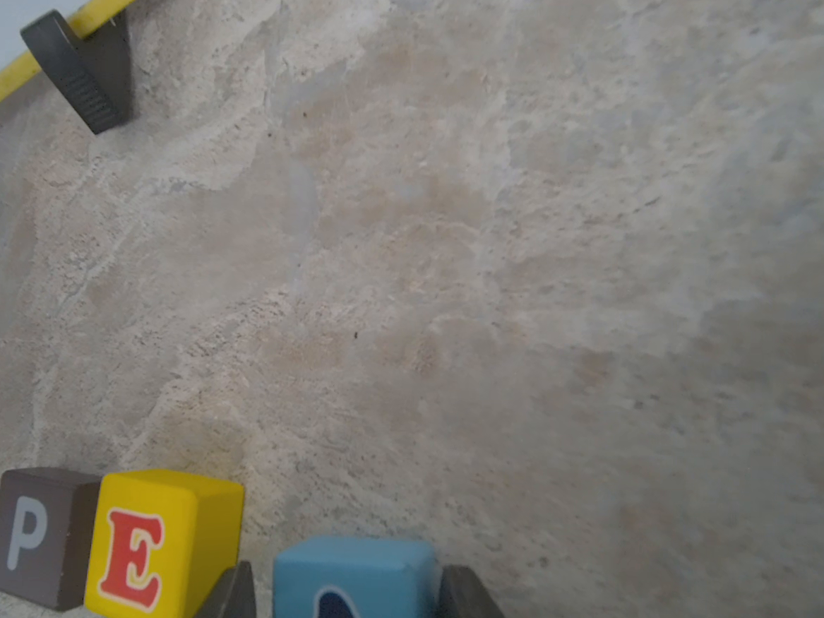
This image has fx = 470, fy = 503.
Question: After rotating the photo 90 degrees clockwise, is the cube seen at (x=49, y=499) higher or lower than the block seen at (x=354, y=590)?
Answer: Higher

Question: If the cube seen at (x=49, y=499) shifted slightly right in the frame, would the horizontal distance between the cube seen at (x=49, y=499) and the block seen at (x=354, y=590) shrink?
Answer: Yes

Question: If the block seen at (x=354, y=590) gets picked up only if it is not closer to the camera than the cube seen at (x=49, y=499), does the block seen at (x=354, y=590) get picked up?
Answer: No

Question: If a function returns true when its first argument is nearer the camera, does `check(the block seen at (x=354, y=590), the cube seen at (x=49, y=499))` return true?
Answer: Yes

